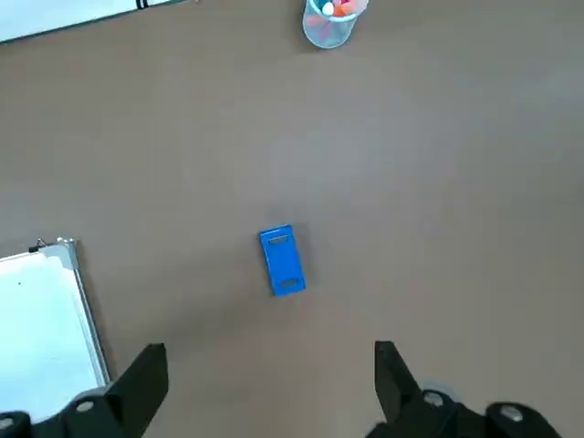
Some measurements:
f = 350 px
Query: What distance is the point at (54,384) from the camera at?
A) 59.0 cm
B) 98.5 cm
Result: A
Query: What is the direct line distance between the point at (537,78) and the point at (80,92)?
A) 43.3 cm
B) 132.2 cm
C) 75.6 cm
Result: C
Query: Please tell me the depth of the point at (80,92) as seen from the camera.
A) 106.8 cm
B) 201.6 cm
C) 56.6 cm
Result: C
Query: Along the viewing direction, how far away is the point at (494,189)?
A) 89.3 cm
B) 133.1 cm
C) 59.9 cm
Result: C
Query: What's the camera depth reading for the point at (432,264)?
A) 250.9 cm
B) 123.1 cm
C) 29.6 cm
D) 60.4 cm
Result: D
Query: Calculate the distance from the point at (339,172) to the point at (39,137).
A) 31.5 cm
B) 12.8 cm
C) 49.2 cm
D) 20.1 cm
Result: C
